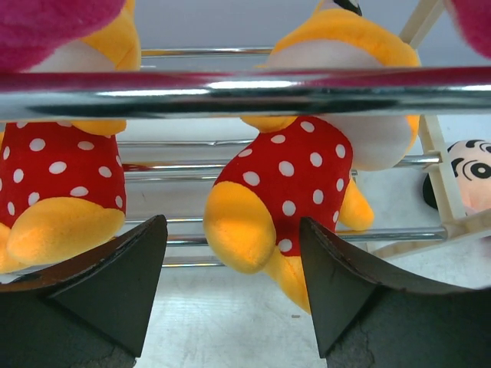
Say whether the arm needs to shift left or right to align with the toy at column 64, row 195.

left

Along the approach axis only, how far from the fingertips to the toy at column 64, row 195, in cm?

1.3

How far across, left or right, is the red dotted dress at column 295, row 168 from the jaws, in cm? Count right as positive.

+3.1

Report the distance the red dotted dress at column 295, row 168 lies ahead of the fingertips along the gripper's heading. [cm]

2.6

